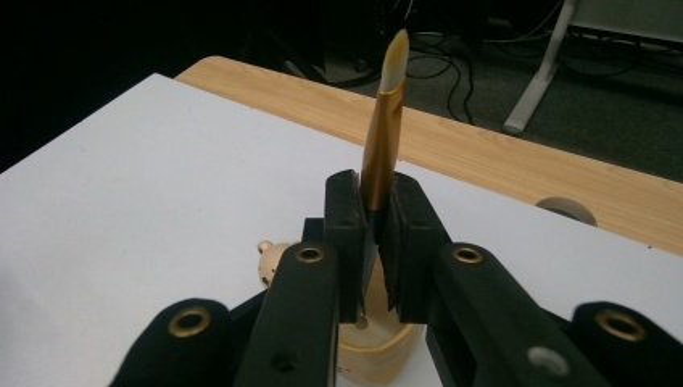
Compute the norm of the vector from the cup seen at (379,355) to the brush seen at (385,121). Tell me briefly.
It's about 4.7 inches.
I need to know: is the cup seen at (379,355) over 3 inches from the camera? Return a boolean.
true
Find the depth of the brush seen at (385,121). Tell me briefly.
Close to 3.5 inches.
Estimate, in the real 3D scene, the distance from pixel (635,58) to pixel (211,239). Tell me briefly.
Somewhere around 76.2 inches.
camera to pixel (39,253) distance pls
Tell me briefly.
Pixel (39,253) sits about 12.6 inches away.
